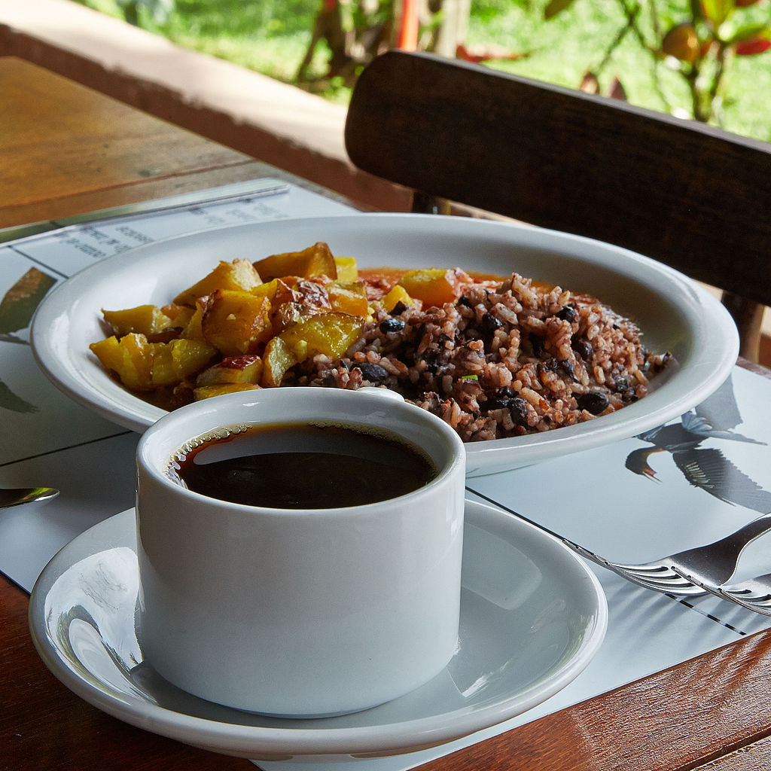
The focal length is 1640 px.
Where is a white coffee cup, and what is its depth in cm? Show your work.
Location: (298, 568)
Opposite edges: (141, 573), (460, 564)
Size in pixels = √((460 − 141)² + (573 − 564)²) = 319 px
True size ≈ 7.9 cm
Distance from the camera = focal length × true size / size in pixels = 1640 × 7.9 / 319 = 40.6 cm
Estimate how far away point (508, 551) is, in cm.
45.2
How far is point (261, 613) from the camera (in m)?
0.400
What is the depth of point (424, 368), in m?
0.565
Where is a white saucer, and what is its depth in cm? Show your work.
Location: (469, 696)
Opposite edges: (43, 654), (603, 636)
Size in pixels = √((603 − 43)² + (654 − 636)²) = 560 px
True size ≈ 14.3 cm
Distance from the camera = focal length × true size / size in pixels = 1640 × 14.3 / 560 = 41.9 cm
